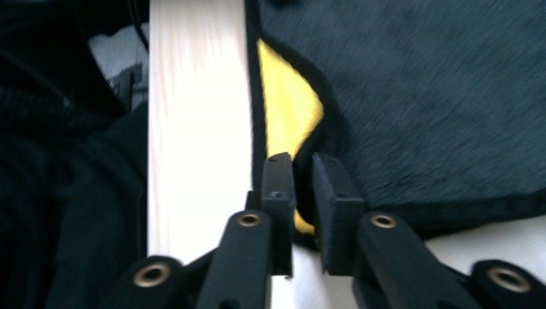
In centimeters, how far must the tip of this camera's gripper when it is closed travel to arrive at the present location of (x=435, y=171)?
6.1

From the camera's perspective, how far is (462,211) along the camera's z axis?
0.101 metres

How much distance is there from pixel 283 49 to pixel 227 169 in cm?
9.2

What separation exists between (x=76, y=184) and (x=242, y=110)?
183mm

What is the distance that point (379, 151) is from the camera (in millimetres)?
133

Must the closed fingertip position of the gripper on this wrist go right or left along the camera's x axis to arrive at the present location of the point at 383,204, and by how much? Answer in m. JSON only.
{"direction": "right", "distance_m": 0.037}

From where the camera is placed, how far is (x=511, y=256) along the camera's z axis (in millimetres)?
110

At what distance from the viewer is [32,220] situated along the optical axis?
215 millimetres

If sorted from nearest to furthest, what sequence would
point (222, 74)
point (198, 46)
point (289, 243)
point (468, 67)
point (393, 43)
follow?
point (289, 243) < point (468, 67) < point (393, 43) < point (222, 74) < point (198, 46)

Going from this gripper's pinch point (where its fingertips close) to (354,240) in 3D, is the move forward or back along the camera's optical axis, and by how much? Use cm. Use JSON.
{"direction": "back", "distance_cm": 4.0}

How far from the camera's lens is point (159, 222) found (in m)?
0.155

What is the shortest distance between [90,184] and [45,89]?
8.59 inches

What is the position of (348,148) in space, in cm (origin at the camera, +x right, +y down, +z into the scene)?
(3.8, -0.3, 14.0)

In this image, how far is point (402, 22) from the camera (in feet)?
0.594

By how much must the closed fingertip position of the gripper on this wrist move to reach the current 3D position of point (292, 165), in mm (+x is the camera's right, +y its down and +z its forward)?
(0, -4, 2)

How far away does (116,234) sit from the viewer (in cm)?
23.3

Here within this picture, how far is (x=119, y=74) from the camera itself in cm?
129.1

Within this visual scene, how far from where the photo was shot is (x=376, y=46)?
17.7 centimetres

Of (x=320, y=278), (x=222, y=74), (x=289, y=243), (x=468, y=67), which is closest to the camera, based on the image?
(x=289, y=243)

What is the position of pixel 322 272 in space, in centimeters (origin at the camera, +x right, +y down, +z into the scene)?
(2.2, 5.1, 12.2)

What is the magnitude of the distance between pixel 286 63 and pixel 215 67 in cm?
5.5

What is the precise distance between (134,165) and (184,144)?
0.428 feet

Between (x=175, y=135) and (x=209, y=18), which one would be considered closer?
(x=175, y=135)

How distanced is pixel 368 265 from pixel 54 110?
38.1 cm

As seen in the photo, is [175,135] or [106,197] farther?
[106,197]

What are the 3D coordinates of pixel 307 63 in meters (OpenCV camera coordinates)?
(0.023, -0.059, 0.181)

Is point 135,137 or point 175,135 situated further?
point 135,137
